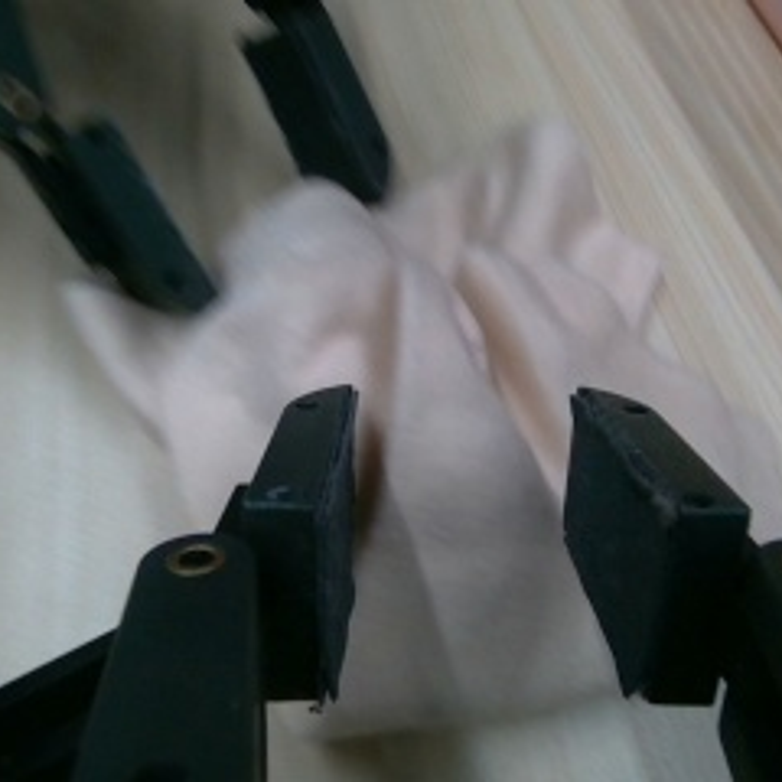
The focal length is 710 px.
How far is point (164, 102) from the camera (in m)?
0.185
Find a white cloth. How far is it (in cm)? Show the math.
Location: (503, 311)
Endpoints: (312, 184), (592, 692)
Size in pixels = √((592 - 312)² + (692 - 184)²) = 580 px
True size ≈ 9.6 cm
Distance = focal length · true size / size in pixels = 710 · 9.6 / 580 = 11.8 cm
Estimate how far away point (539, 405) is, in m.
0.109
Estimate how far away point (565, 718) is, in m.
0.123
